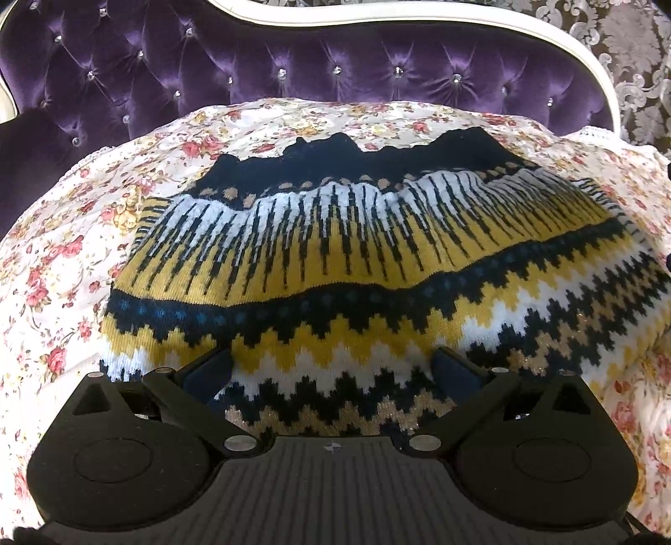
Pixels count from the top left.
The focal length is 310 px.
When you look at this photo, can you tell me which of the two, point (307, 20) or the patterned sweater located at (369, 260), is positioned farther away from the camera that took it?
point (307, 20)
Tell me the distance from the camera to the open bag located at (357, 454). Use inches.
Not in this picture
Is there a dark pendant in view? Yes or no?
No
